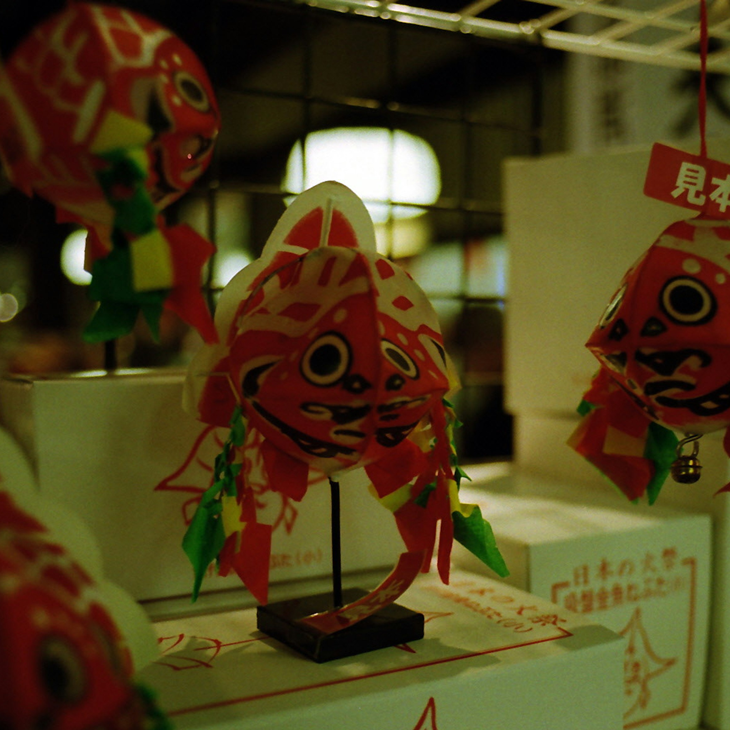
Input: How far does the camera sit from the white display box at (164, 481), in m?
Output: 0.663 meters
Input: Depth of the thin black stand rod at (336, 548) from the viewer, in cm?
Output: 63.8 centimeters
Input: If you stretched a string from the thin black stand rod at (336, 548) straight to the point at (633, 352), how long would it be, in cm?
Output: 19.6 centimeters
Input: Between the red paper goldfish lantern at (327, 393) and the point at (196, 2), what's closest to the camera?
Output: the red paper goldfish lantern at (327, 393)
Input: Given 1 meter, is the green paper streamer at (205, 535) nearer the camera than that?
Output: yep
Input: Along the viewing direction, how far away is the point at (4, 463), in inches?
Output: 18.2 inches
